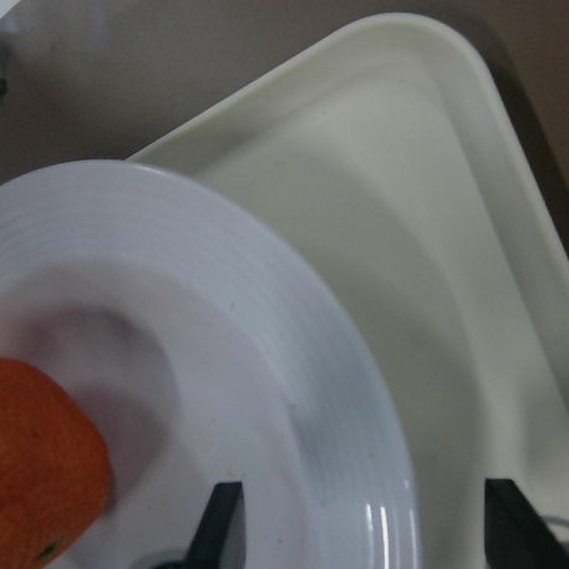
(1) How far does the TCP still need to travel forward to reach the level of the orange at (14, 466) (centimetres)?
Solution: roughly 2.4 centimetres
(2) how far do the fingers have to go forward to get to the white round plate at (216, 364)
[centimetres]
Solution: roughly 4.4 centimetres
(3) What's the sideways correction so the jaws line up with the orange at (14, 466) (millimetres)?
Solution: 109 millimetres to the left
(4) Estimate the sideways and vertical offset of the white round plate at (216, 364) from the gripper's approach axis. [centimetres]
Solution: 4.8 centimetres to the left, then 3.0 centimetres up
